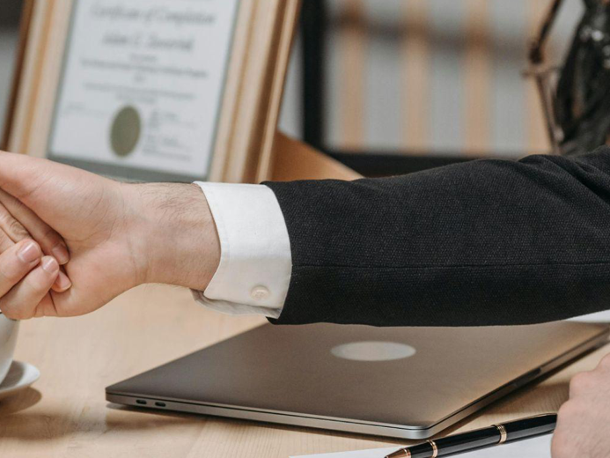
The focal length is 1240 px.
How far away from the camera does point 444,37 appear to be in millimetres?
2185

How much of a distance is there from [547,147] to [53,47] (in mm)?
918

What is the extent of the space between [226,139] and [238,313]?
539mm

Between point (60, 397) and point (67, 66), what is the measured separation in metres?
0.80

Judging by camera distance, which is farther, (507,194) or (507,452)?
(507,194)

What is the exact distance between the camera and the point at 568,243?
1113 millimetres

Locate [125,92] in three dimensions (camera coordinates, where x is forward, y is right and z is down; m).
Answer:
(1.70, -0.25, -0.19)

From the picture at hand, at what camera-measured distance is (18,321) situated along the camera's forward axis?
1044 millimetres

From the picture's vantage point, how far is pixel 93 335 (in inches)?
50.0

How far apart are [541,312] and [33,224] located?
46 centimetres

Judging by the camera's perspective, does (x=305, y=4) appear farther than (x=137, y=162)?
Yes

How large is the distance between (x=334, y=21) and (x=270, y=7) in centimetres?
60

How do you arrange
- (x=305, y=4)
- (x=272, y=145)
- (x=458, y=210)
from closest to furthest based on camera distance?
(x=458, y=210) → (x=272, y=145) → (x=305, y=4)

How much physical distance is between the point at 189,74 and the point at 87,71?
17cm

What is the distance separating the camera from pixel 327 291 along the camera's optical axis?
1.05 m

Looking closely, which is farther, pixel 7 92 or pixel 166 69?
pixel 7 92

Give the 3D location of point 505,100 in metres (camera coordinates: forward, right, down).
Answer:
(2.20, 0.35, -0.22)

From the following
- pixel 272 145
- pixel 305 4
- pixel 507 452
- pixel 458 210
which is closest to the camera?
pixel 507 452

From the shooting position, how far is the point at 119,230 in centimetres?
107

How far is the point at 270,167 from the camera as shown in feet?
5.33

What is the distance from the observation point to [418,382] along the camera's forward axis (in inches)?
40.8

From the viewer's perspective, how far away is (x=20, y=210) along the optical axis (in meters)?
1.11

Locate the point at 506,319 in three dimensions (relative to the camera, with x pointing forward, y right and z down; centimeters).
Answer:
(111, 18, 8)
